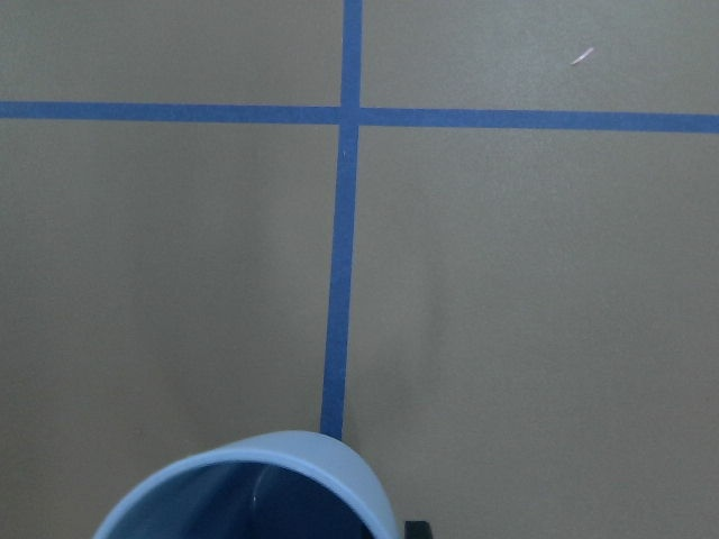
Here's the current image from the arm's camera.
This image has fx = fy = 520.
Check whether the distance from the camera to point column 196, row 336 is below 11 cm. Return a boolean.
False
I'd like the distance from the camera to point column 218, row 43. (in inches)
11.0 in
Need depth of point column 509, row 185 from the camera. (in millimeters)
256 mm
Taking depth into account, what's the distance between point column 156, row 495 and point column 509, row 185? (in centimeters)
20.0 cm
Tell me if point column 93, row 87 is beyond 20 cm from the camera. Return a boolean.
True
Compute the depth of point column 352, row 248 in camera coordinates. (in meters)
0.252 m
